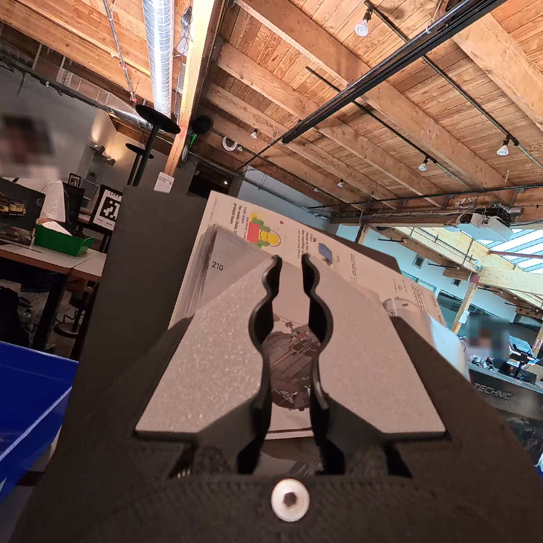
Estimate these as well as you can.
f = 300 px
(1) Which one is farther, camera-wise: the spot at column 434, row 115 or the spot at column 357, row 84?
Solution: spot at column 434, row 115
(2) Which one's further back, the spot at column 401, row 49 or the spot at column 470, row 1?
Solution: spot at column 401, row 49
(3) Determine whether the spot at column 24, row 238 or the spot at column 323, row 398 is closer to the camera.
Solution: spot at column 323, row 398
(4) Estimate how far from the lens the spot at column 348, row 16 is. Measure in feet. Number only.
Solution: 9.9
